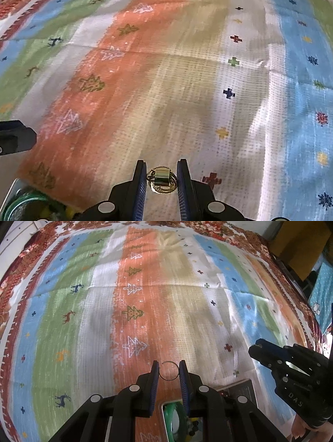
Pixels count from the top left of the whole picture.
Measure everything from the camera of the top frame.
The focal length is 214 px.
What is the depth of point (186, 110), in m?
0.260
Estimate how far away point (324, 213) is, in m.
0.168
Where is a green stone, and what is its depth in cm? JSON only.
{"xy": [161, 180], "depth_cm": 11.9}
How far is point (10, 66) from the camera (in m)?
0.344
